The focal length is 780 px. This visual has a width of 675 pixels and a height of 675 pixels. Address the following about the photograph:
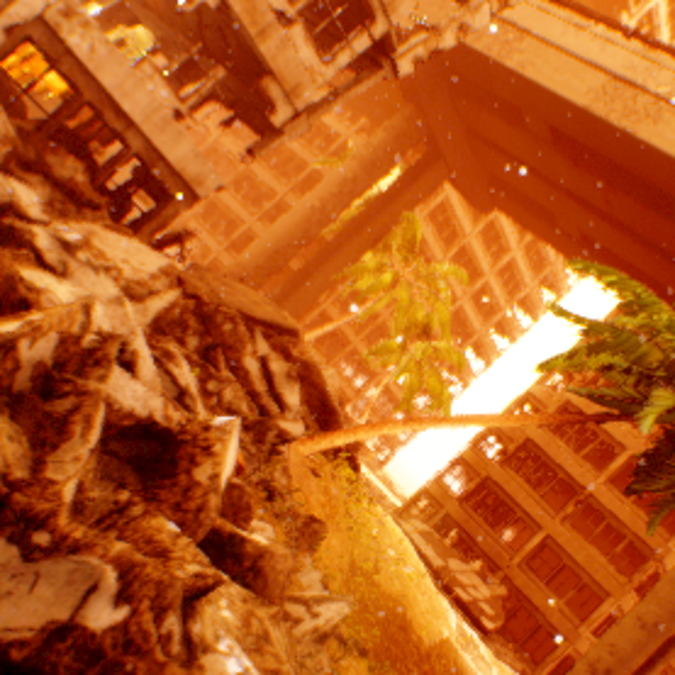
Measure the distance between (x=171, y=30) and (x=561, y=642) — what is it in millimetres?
29217

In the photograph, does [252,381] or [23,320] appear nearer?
[23,320]

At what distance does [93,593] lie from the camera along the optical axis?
309cm

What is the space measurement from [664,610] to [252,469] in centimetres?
1460

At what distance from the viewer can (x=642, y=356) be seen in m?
16.4

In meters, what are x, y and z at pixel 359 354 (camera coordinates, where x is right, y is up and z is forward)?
(1.97, -1.63, 61.67)

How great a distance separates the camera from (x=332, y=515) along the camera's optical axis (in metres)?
21.0

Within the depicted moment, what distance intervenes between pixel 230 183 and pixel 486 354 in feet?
86.6

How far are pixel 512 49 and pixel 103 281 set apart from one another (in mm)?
27270

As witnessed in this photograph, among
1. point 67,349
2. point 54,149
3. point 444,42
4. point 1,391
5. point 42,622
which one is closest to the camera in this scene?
point 42,622

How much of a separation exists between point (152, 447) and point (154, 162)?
12.6 m

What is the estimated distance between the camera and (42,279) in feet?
22.0

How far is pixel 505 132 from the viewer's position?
3521 cm

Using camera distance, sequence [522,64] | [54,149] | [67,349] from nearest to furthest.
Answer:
[67,349]
[54,149]
[522,64]

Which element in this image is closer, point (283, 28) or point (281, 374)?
point (281, 374)

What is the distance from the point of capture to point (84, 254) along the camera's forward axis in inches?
292

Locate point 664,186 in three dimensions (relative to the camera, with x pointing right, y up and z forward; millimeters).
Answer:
(11381, 5152, 26776)

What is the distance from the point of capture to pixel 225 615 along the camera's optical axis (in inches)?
218

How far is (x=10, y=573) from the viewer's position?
120 inches

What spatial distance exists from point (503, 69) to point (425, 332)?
1220 cm

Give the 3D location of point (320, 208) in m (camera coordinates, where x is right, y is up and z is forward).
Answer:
(-0.53, 5.64, 37.59)

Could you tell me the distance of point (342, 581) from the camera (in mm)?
20329

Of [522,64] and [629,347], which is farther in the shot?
[522,64]
